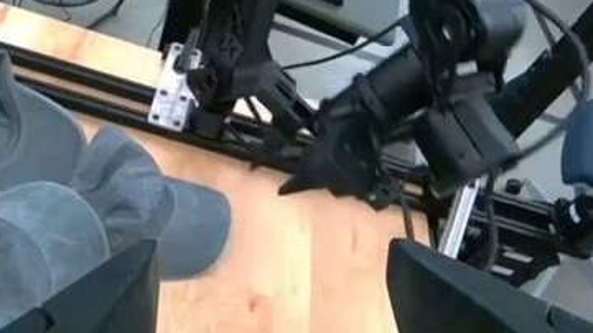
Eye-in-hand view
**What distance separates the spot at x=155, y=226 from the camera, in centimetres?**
58.7 cm

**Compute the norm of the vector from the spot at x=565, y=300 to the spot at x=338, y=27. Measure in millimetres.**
1577 mm

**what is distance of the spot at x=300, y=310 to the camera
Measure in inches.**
25.7 in

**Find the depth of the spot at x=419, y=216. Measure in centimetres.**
84.7 cm

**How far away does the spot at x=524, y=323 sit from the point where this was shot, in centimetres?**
7.4 cm

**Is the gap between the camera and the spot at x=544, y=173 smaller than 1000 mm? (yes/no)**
no

